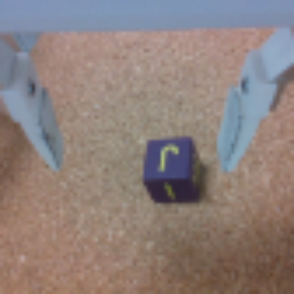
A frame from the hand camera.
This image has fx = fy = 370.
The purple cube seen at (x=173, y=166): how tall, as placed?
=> 3.2 cm.
